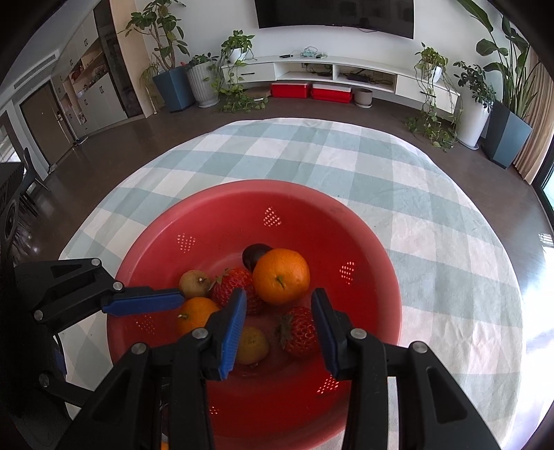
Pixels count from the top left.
the spot at pixel (319, 331)–the strawberry at (300, 331) distance ... 32mm
the plum at (255, 253) camera distance ... 170mm
the brown fruit at (253, 345) depth estimate ... 129mm
camera depth of the spot at pixel (131, 108) ... 2075mm
distance from camera to the red perforated bowl at (374, 242) ... 128mm
depth of the strawberry at (300, 331) ... 123mm
d(the spot at pixel (292, 281), the tablecloth at (433, 208)) ... 205mm
